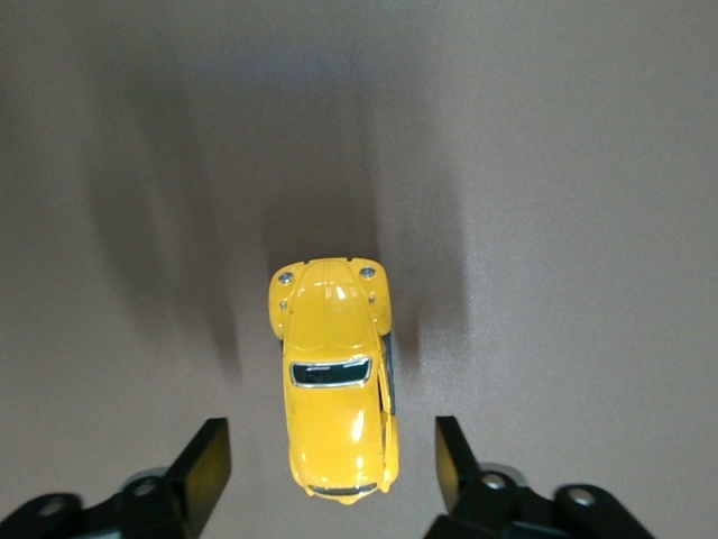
the car at (334, 376) distance to camera (inches) = 6.0
the surface at (139, 285) distance to camera (inches) = 7.2
the surface at (185, 492) distance to camera (inches) = 4.5
the surface at (2, 170) distance to camera (inches) = 6.8
the surface at (651, 112) distance to camera (inches) = 6.5
